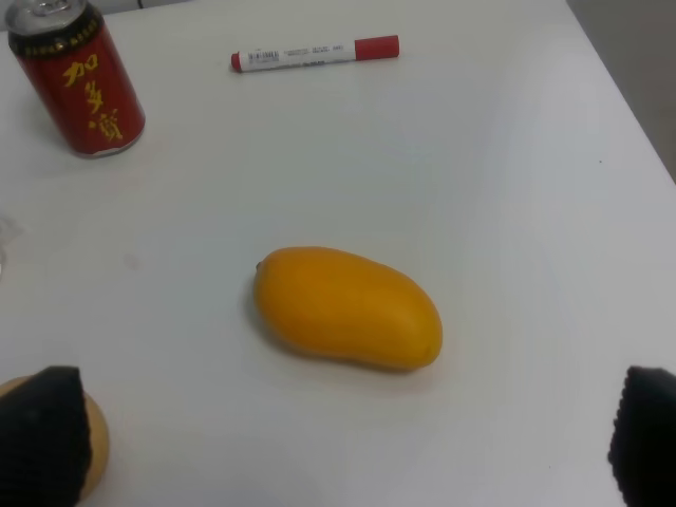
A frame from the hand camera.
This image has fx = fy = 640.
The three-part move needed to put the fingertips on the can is 17.3 cm to the left, 3.6 cm up and 34.8 cm forward.
